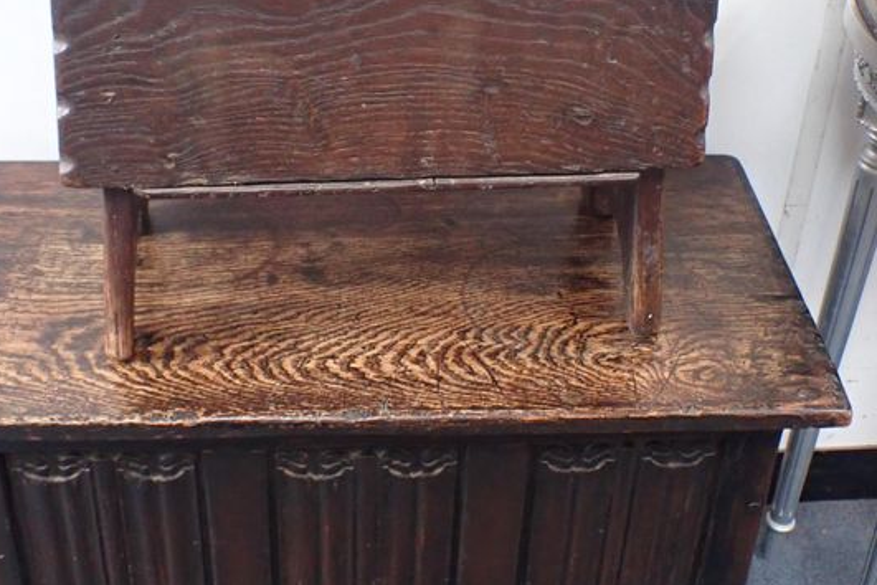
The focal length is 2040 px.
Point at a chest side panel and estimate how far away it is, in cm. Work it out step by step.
Location: (383, 60)
Endpoints: (56, 70), (711, 50)
Size in the image = sqrt((711 - 56)^2 + (70 - 50)^2) = 655 px
Actual size ≈ 47.7 cm
Depth = focal length * actual size / size in the image = 2040 * 47.7 / 655 = 148.6 cm
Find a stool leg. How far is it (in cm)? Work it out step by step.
Location: (119, 268)
Endpoints: (119, 359), (121, 190)
Size in the image = sqrt((121 - 119)^2 + (359 - 190)^2) = 169 px
Actual size ≈ 13.2 cm
Depth = focal length * actual size / size in the image = 2040 * 13.2 / 169 = 159.3 cm
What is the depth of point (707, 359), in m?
1.646
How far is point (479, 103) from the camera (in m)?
1.507
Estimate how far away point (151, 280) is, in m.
1.706
